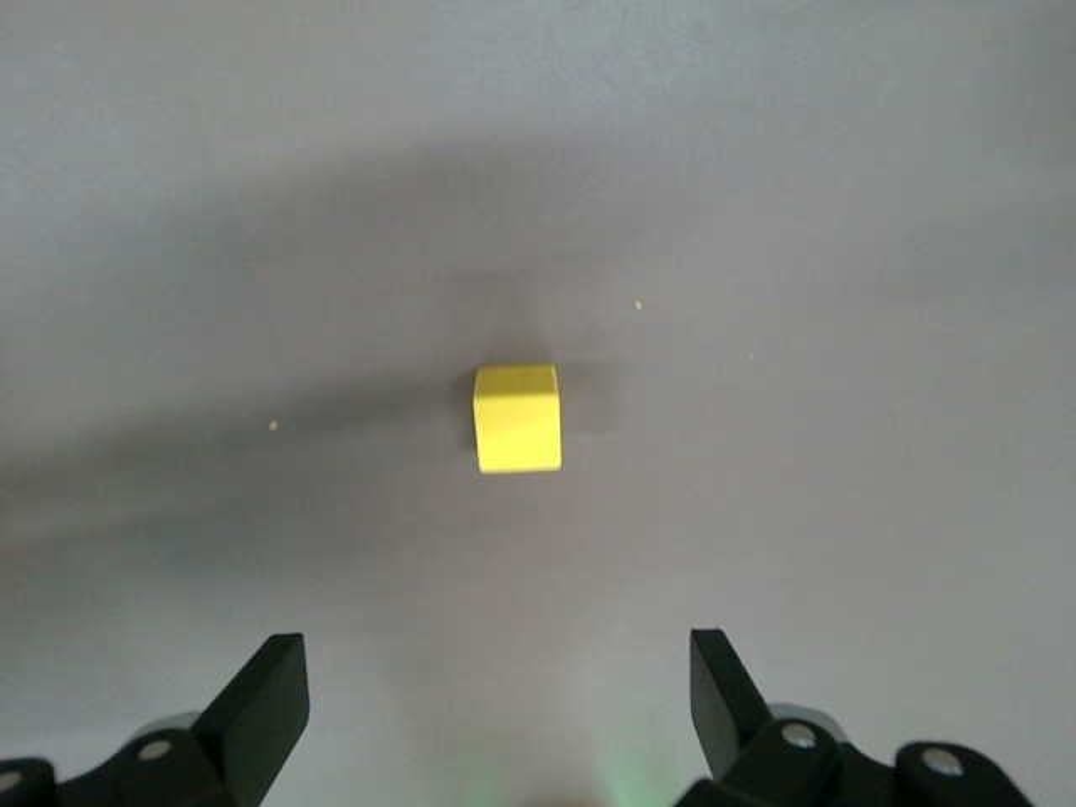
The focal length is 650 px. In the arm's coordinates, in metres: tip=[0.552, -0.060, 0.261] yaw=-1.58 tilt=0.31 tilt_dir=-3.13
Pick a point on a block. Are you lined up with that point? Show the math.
Block: pixel (516, 395)
Spot straight below the gripper: (516, 326)
Gap right in the image ~ 0.001 m
Gap up in the image ~ -0.027 m
Image right, in the arm's axes = (cos(yaw), sin(yaw)) = (cos(-1.58), sin(-1.58)) = (-0.009, -1.000)
Image up, in the arm's axes = (-sin(yaw), cos(yaw)) = (1.000, -0.009)
Move = gap right * image right + gap up * image up = 0.001 * (-0.009, -1.000) + (-0.027) * (1.000, -0.009) = (-0.027, -0.001) m
Target = tip + move = (0.552, -0.060) + (-0.027, -0.001) = (0.525, -0.061) m
Length of the move = sqrt((-0.027)**2 + (-0.001)**2) = 0.027 m
Lined up (within 0.02 m)? 0.027 >= 0.02, so no
